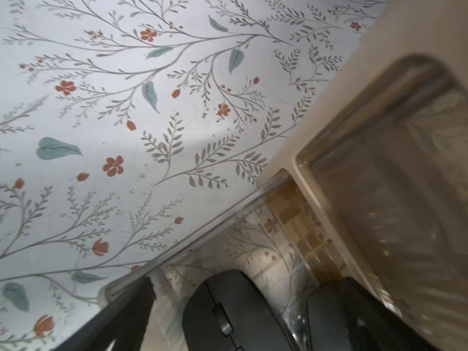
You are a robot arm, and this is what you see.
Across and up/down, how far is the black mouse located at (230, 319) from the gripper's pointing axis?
Shift 10 mm left and 56 mm down.

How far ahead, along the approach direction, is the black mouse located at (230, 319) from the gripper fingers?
Around 16 mm to go.

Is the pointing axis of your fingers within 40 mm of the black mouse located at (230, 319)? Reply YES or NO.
NO

